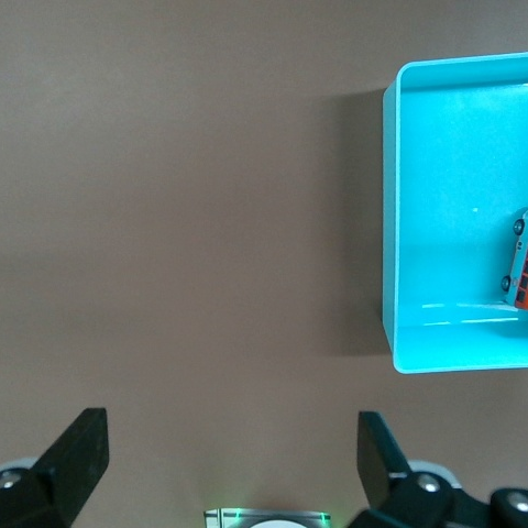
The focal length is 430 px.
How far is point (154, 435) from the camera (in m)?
0.620
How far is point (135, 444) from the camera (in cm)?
62.6
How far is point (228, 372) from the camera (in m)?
0.588
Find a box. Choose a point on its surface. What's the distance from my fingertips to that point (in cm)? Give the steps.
Where the fingertips would meet: at (236, 420), depth ≈ 16.4 cm
Box: at (389, 220), depth ≈ 47.0 cm
Ahead = object depth - fingertip depth = 47.0 - 16.4 = 30.6 cm
Right of the fingertips ≈ 15.0 cm
Down from the fingertips ≈ -11.0 cm
Distance = √(ahead² + right² + down²) = √(30.6² + 15.0² + (-11.0)²) = 35.8 cm
